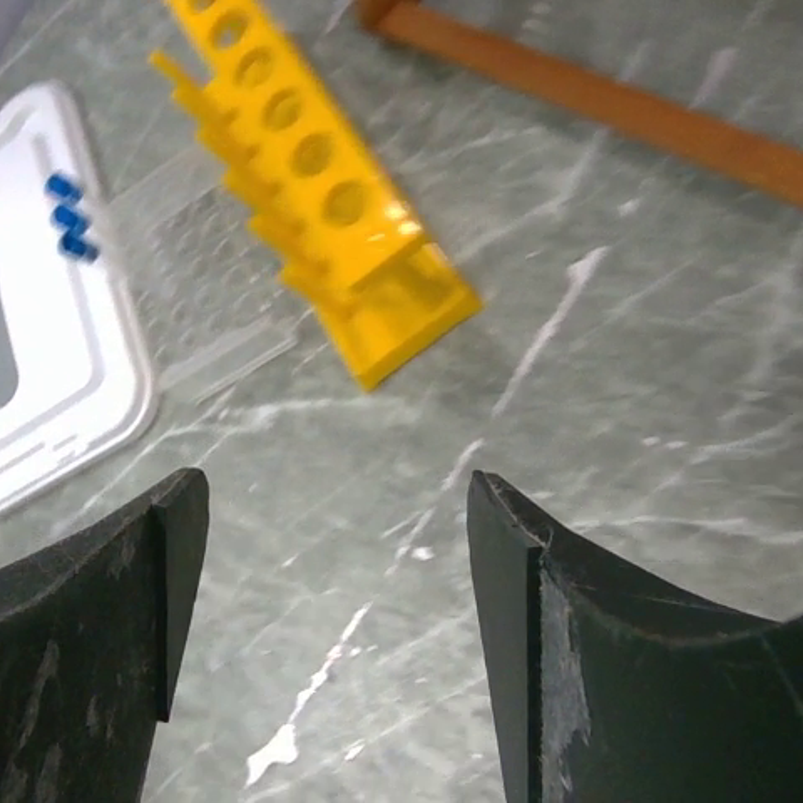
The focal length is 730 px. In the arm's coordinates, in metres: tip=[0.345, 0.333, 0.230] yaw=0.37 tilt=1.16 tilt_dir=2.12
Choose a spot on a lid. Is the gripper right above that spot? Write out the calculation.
Lid: at (19, 383)
Where the gripper would land: (529, 545)
Offset right in the image ≈ -0.323 m
Offset up in the image ≈ 0.109 m
Image right, in the arm's axes = (cos(yaw), sin(yaw)) = (cos(0.37), sin(0.37)) = (0.932, 0.362)
Image up, in the arm's axes = (-sin(yaw), cos(yaw)) = (-0.362, 0.932)
Move = offset right × image right + offset up × image up = -0.323 × (0.932, 0.362) + 0.109 × (-0.362, 0.932) = (-0.340, -0.015) m
Target = tip + move = (0.345, 0.333) + (-0.340, -0.015) = (0.005, 0.318) m
Length of the move = √((-0.340)² + (-0.015)²) = 0.340 m
Lined up (within 0.02 m)? 0.340 ≥ 0.02, so no
